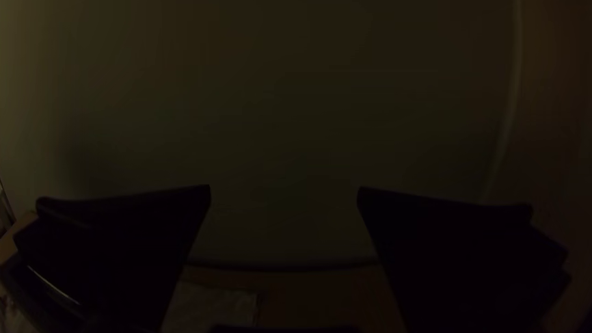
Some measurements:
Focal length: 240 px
Question: Is pixel (307,247) more than 110 cm from where the picture was taken? Yes or no?
Answer: No

Question: Judge whether pixel (174,13) lies more than 20 cm away from the camera. Yes or no?
Answer: Yes

Question: Estimate how far from the lens pixel (451,102) is. A rough figure will do.
Answer: 36 cm

Question: So how far away from us is pixel (236,5) in this picture? A rough figure will do.
Answer: 27 cm

Question: I'm wondering how far pixel (236,5) is from pixel (178,178). A rough figure will do.
Answer: 30 cm

Question: Can you see whether pixel (225,148) or pixel (314,209) is farther from the camera?
Answer: Pixel (314,209)

Question: Tell me the distance from the viewpoint to pixel (178,178). A rough figure will do.
Answer: 38 cm

